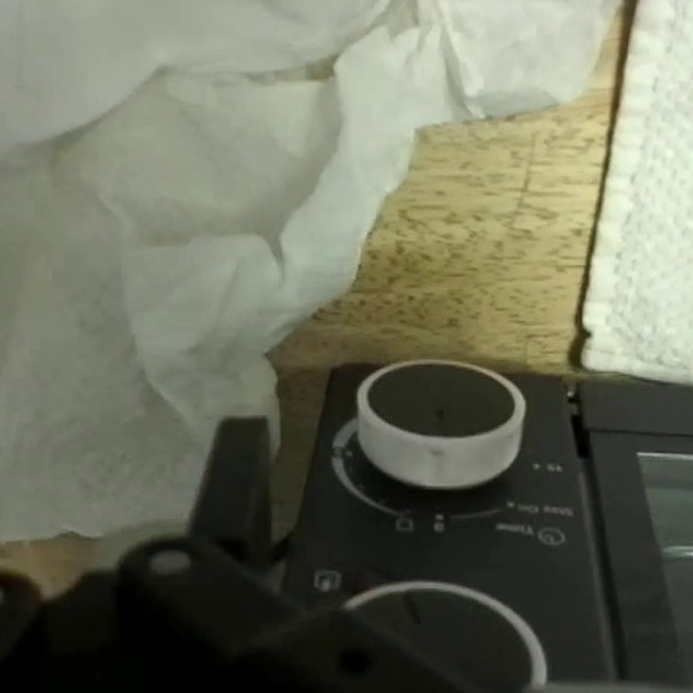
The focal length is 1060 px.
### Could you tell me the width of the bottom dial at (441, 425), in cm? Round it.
4 cm wide.

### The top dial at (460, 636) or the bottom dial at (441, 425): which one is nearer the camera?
Pretty sure it's the top dial.

